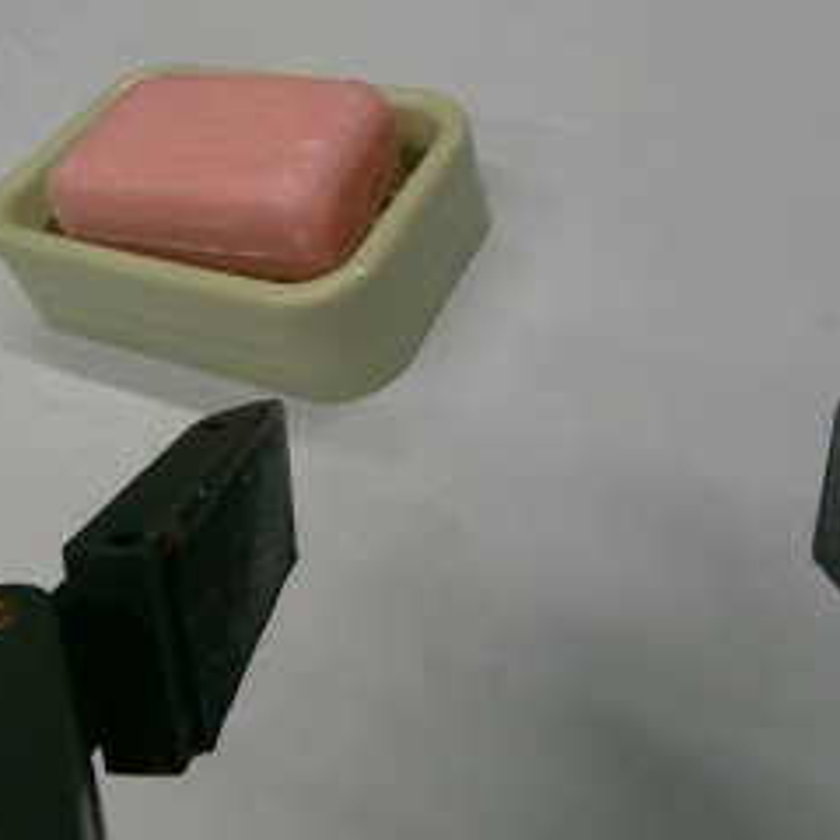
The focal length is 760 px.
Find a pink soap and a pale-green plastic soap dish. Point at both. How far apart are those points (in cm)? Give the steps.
Pink soap: pixel (229, 173), depth ≈ 17.5 cm
Pale-green plastic soap dish: pixel (316, 341), depth ≈ 17.3 cm
Offset across the image ≈ 4.4 cm
Depth offset = 17.5 − 17.3 = 0.2 cm
Total distance = √(offset across the image² + depth offset²) = √(4.4² + 0.2²) = 4.4 cm
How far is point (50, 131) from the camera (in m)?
0.286
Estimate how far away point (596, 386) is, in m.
0.182
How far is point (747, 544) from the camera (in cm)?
15.4
